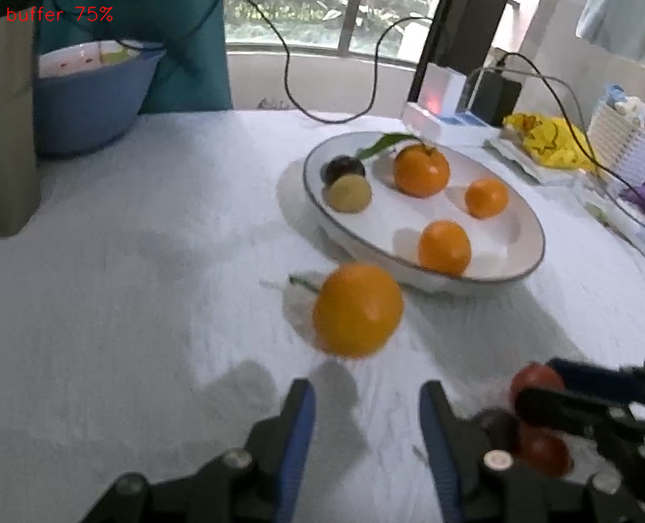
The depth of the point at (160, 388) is 140mm.
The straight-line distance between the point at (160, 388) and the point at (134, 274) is 72mm.
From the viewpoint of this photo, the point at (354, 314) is 146mm away.
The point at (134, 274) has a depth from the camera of 183mm.
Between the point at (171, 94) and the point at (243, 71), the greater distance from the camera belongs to the point at (243, 71).
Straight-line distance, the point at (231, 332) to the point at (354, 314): 61mm.
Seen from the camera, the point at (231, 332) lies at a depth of 168mm.
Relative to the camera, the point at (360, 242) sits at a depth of 187mm.
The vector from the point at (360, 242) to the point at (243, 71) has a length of 1745mm.
